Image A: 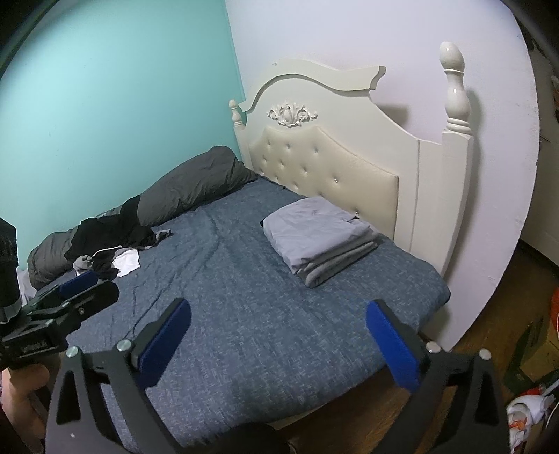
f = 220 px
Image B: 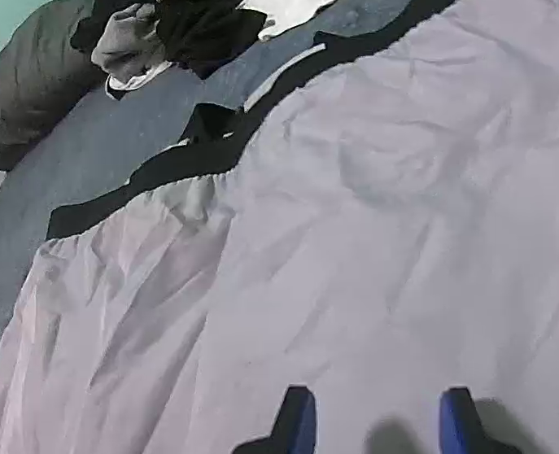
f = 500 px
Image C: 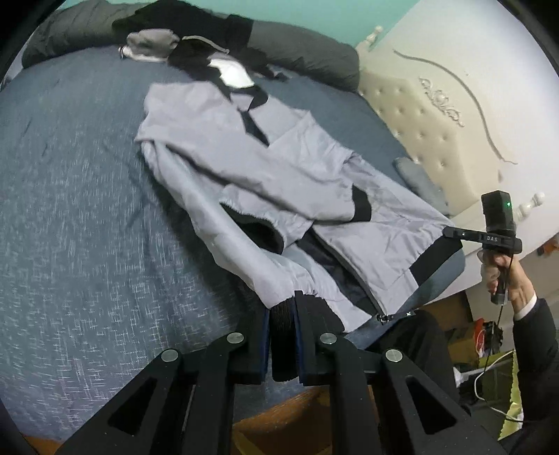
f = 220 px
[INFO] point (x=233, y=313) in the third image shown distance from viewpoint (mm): 249
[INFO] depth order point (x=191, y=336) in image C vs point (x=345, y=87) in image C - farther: point (x=345, y=87) in image C
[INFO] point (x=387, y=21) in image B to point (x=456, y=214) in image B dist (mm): 272
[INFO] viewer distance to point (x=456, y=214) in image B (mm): 176
